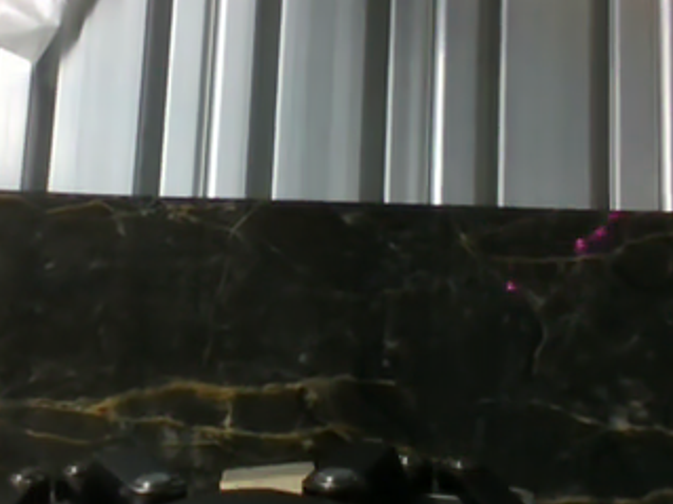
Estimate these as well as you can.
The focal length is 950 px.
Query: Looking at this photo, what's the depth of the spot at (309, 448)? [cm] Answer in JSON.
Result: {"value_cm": 32.7}
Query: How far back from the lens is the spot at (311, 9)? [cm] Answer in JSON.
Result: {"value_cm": 34.4}
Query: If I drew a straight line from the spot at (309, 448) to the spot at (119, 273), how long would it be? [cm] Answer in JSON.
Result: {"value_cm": 8.9}
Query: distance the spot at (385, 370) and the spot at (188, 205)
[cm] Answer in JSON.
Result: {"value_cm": 8.9}
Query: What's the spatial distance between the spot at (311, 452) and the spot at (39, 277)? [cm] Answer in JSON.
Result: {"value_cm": 11.2}
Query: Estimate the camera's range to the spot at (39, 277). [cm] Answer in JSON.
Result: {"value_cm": 32.7}
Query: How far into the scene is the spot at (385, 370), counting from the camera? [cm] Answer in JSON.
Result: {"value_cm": 33.1}
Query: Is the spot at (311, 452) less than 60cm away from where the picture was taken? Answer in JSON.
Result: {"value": true}
